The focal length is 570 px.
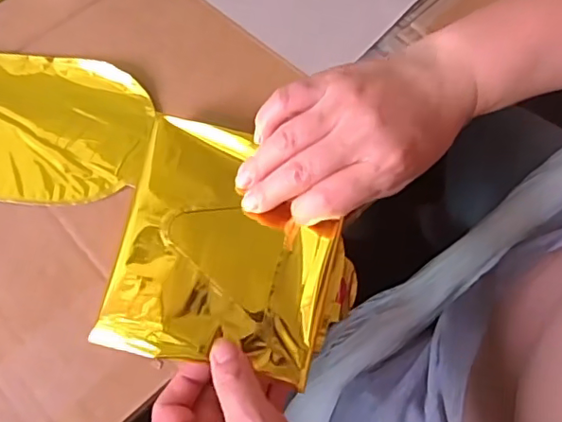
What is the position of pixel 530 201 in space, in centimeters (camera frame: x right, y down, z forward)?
(24.9, -1.0, 56.7)

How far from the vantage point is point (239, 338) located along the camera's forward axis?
320mm

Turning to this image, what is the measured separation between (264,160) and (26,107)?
184 mm

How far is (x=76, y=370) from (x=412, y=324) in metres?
0.32

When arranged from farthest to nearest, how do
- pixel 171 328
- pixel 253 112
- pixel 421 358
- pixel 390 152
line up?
pixel 421 358 > pixel 253 112 > pixel 171 328 > pixel 390 152

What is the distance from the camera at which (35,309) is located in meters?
0.34

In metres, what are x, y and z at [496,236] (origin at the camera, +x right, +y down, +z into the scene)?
(0.216, 0.025, 0.568)

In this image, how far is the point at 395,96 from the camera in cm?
30.3

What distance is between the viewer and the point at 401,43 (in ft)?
1.36

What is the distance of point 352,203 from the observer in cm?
29.4

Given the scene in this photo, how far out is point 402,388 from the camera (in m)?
0.47

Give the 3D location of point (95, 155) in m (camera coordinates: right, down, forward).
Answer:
(-0.122, -0.036, 0.373)

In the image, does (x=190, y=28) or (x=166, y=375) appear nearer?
(x=166, y=375)

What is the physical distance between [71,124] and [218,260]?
0.14m

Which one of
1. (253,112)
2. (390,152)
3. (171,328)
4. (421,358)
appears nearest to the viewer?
(390,152)

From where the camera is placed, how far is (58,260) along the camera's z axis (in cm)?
35.2

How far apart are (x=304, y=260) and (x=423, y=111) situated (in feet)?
0.37

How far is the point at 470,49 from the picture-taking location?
1.047 feet

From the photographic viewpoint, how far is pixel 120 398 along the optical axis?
0.32m

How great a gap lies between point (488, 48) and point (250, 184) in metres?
0.15

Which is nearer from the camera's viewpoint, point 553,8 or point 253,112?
point 553,8

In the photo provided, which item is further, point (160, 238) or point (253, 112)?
point (253, 112)
